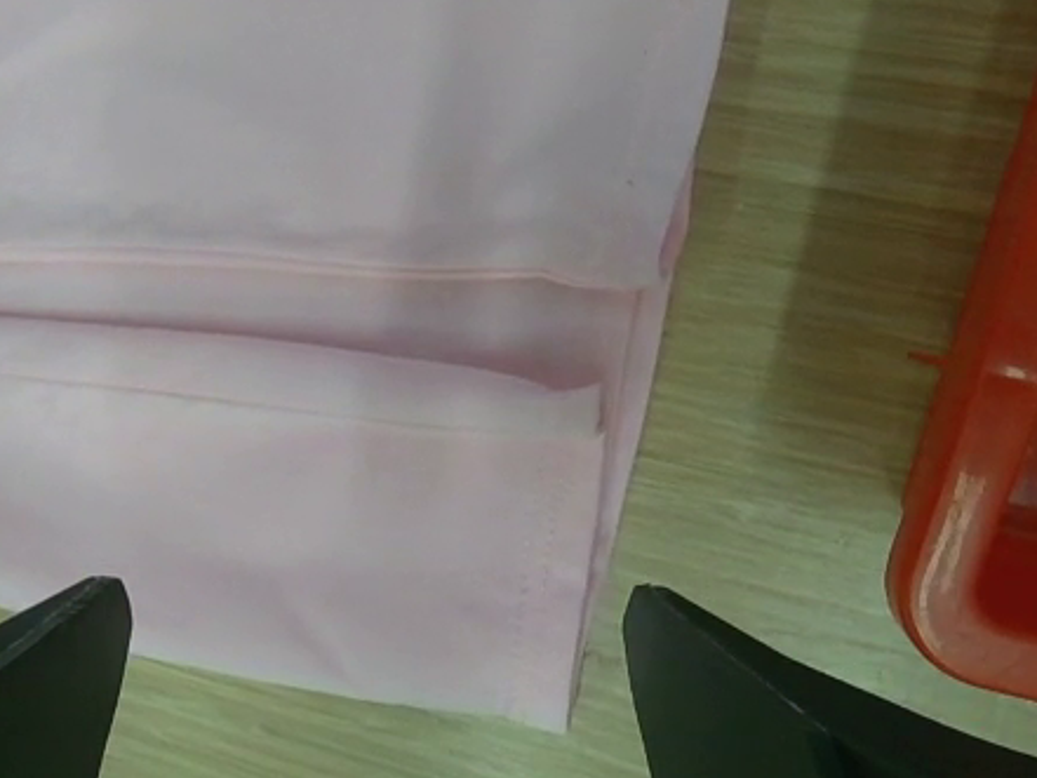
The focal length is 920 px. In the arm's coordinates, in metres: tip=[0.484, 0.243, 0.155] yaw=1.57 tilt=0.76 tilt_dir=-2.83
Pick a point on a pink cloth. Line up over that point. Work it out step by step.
Pink cloth: at (212, 266)
Spot straight below the gripper: (501, 482)
Error right in the image ≈ -0.092 m
Error up in the image ≈ 0.064 m
Image right, in the arm's axes = (cos(yaw), sin(yaw)) = (cos(1.57), sin(1.57)) = (0.001, 1.000)
Image up, in the arm's axes = (-sin(yaw), cos(yaw)) = (-1.000, 0.001)
Move = error right × image right + error up × image up = -0.092 × (0.001, 1.000) + 0.064 × (-1.000, 0.001) = (-0.064, -0.092) m
Target = tip + move = (0.484, 0.243) + (-0.064, -0.092) = (0.420, 0.151) m
Length of the move = √((-0.064)² + (-0.092)²) = 0.112 m
Already lined up (within 0.02 m)? 0.112 ≥ 0.02, so no
